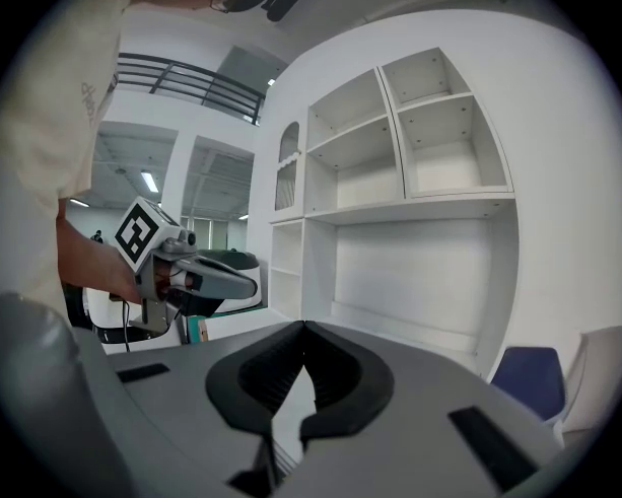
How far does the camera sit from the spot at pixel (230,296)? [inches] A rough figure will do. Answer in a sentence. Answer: In camera coordinates, the spot at pixel (230,296) has a depth of 7 inches.
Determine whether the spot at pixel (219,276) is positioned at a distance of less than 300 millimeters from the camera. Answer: Yes
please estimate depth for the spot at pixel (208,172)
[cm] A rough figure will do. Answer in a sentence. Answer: The spot at pixel (208,172) lies at roughly 241 centimeters from the camera.
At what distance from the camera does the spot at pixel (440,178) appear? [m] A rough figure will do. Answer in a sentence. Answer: The estimated depth of the spot at pixel (440,178) from the camera is 0.47 meters.
